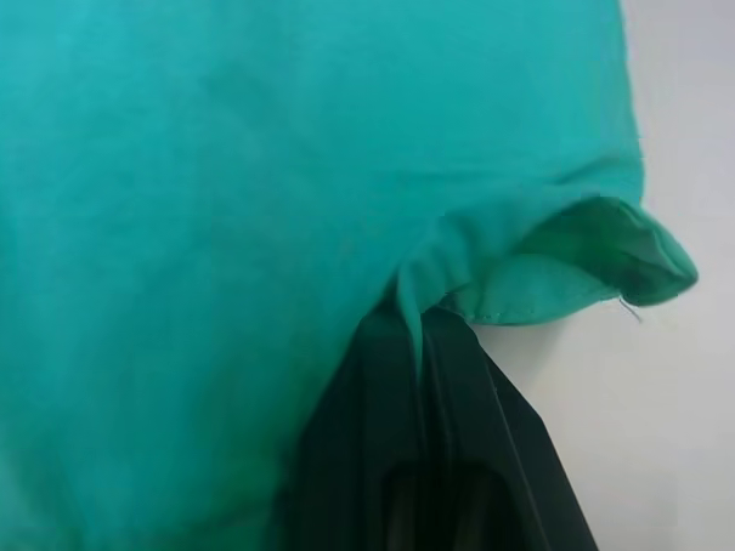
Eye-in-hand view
Q: 15 cm: is the point at (113, 472) farther than that from the camera?
A: Nope
Q: Compute the depth of the point at (612, 210) in camera coordinates.
A: Its depth is about 9.0 cm.
Q: does the point at (266, 182) sit closer to the lens than the point at (380, 408) does
A: Nope
Q: What is the depth value of the point at (101, 523)?
A: Close to 7.2 cm.
